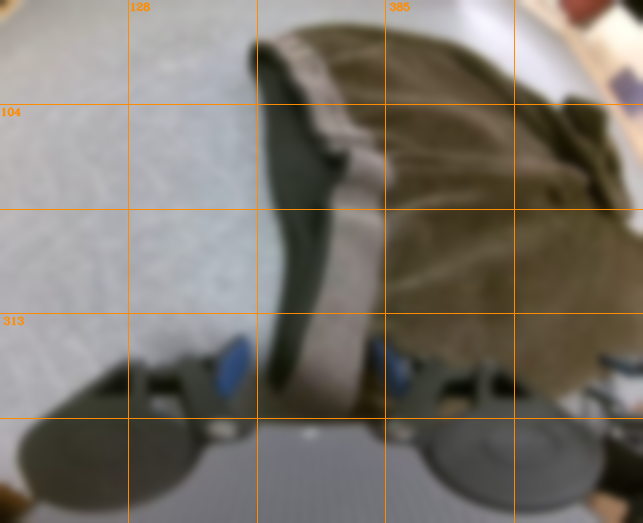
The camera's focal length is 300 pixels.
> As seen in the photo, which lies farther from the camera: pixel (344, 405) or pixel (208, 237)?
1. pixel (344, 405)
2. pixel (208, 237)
2. pixel (208, 237)
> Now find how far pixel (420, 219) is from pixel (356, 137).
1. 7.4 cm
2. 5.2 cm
1. 7.4 cm
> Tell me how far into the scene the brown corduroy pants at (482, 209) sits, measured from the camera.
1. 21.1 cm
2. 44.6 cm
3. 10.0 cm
1. 21.1 cm
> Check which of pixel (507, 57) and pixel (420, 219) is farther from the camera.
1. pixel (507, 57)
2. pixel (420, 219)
1. pixel (507, 57)
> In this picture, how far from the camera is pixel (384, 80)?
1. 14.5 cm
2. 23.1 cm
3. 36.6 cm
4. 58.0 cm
2. 23.1 cm
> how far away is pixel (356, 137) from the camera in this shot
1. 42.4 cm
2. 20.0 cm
2. 20.0 cm
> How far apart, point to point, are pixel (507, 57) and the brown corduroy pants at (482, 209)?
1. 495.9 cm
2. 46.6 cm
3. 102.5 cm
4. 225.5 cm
2. 46.6 cm
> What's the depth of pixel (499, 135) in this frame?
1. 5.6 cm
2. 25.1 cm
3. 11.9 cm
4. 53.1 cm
2. 25.1 cm
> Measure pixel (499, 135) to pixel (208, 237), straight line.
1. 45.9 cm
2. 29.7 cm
2. 29.7 cm
